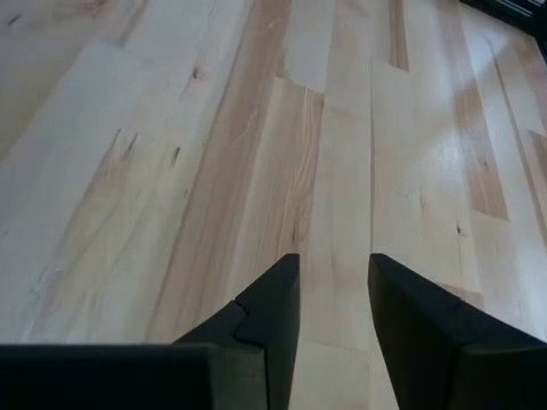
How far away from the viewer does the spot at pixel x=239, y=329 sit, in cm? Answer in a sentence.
The range from the camera to the spot at pixel x=239, y=329 is 6.3 cm.
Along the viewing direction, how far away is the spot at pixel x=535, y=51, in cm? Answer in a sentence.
The spot at pixel x=535, y=51 sits 49.3 cm from the camera.
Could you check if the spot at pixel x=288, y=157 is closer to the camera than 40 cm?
yes
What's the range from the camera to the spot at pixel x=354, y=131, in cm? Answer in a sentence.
In this image, the depth of the spot at pixel x=354, y=131 is roughly 29.9 cm.
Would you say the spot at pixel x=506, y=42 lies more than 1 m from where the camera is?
no
